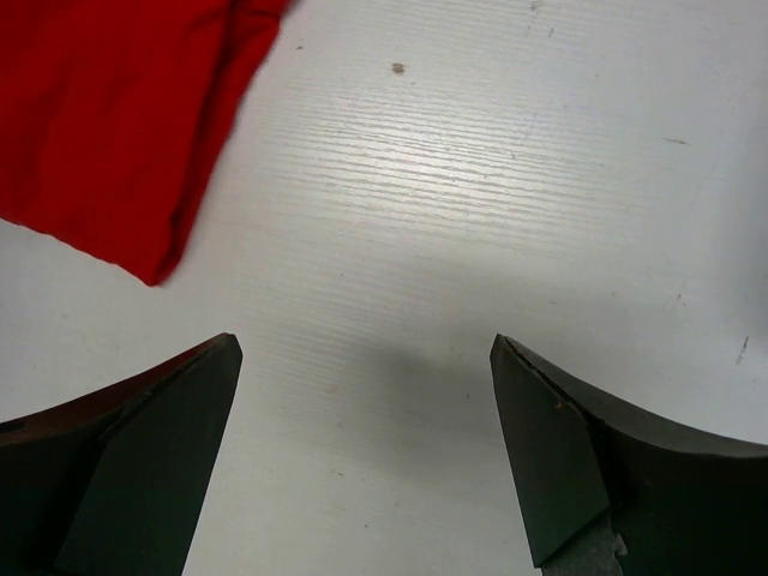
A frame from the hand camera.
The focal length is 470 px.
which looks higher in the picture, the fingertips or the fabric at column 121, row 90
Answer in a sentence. In the picture, the fabric at column 121, row 90 appears higher than the fingertips.
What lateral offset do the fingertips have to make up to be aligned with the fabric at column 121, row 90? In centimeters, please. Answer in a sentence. Centering the tool tip on the fabric calls for a sideways translation of 14.0 cm left.
